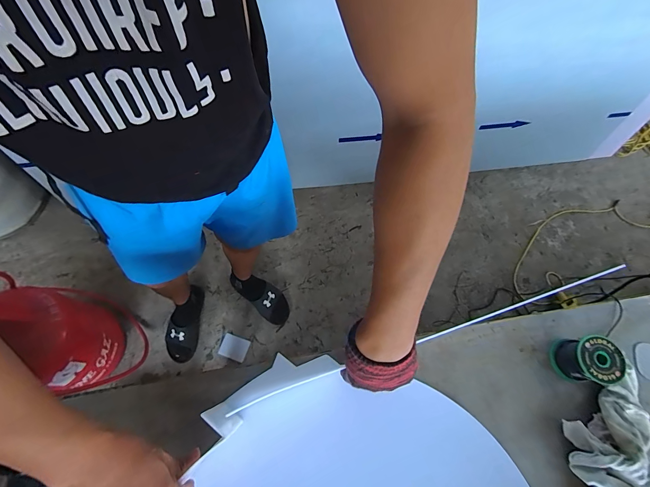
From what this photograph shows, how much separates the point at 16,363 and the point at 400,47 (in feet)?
1.379

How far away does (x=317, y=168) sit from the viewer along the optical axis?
1.375 meters

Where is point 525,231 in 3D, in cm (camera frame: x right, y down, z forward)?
(91.4, -5.4, 148.1)

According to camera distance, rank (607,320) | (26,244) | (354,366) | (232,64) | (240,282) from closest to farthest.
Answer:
(232,64) → (354,366) → (607,320) → (240,282) → (26,244)

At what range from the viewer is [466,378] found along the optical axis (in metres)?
0.535

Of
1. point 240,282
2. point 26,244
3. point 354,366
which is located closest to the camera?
point 354,366

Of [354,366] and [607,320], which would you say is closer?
[354,366]

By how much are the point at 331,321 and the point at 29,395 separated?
106.6cm

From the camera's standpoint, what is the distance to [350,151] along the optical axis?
1328 mm

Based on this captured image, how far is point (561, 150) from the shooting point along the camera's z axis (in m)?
1.604

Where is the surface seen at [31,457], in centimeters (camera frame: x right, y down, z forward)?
(-26.1, 19.0, 28.9)

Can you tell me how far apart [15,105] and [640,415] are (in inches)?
33.10

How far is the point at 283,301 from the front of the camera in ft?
4.281

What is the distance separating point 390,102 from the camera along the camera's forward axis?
0.265 metres

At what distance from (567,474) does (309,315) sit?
3.017ft

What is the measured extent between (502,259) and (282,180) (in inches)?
45.65

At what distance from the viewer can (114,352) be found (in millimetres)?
1098

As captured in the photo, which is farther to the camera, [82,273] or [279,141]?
[82,273]

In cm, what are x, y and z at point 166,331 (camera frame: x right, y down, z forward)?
(-59.5, 33.2, 122.3)

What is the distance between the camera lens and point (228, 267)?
53.12 inches

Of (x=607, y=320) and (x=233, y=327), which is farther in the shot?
(x=233, y=327)

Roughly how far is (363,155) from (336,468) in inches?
43.72

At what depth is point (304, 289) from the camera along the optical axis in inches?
52.77
